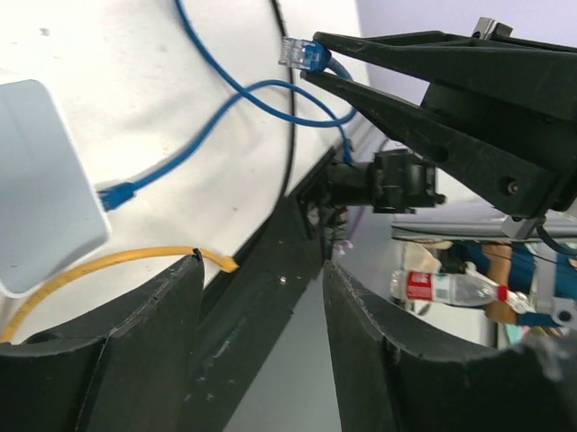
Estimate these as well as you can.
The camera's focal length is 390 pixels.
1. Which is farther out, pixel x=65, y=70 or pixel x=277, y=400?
Pixel x=277, y=400
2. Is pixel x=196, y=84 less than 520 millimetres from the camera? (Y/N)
Y
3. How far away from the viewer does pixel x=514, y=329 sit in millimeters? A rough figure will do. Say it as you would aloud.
Two thousand five hundred thirty-five millimetres
